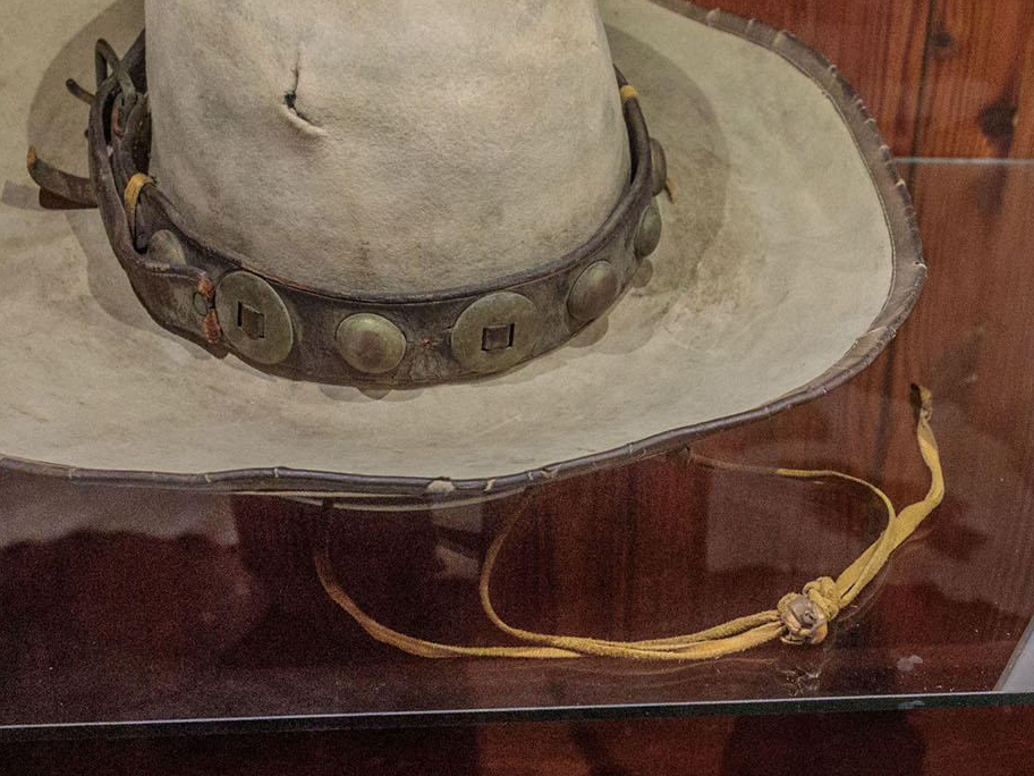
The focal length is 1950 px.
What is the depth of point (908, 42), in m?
0.94
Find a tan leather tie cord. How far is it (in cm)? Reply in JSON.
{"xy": [712, 642], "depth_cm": 70.2}
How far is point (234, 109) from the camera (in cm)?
64.7
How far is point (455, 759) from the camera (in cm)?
107.7
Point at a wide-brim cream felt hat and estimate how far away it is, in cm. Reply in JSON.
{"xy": [174, 408], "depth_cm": 67.2}
